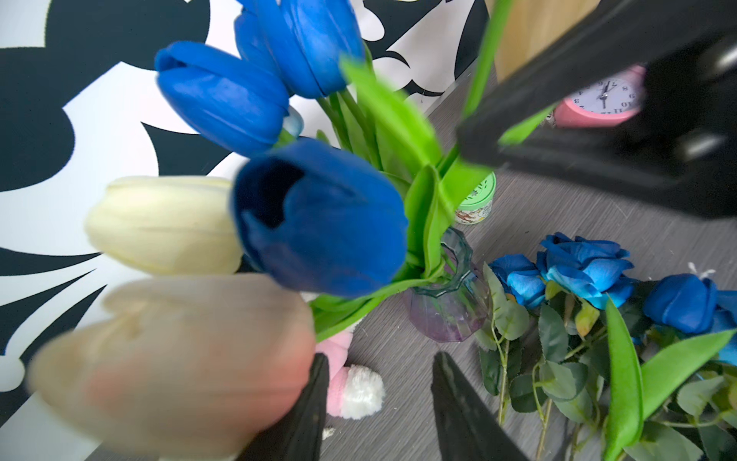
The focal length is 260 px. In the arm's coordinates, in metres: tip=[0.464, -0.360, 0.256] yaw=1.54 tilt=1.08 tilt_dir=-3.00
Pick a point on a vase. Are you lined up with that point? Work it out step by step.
Vase: at (449, 304)
Going straight down, the gripper lands at: (444, 391)
Error right in the picture: about 0.024 m
Error up in the picture: about 0.056 m
Picture right, in the arm's axes = (cos(yaw), sin(yaw)) = (cos(1.54), sin(1.54)) = (0.031, 1.000)
Picture up, in the arm's axes = (-sin(yaw), cos(yaw)) = (-1.000, 0.031)
Move = error right * picture right + error up * picture up = 0.024 * (0.031, 1.000) + 0.056 * (-1.000, 0.031) = (-0.055, 0.026) m
Goal = tip + move = (0.464, -0.360) + (-0.055, 0.026) = (0.409, -0.334) m
Length of the move = sqrt((-0.055)^2 + 0.026^2) = 0.061 m
Lined up (within 0.02 m)? 0.061 >= 0.02, so no
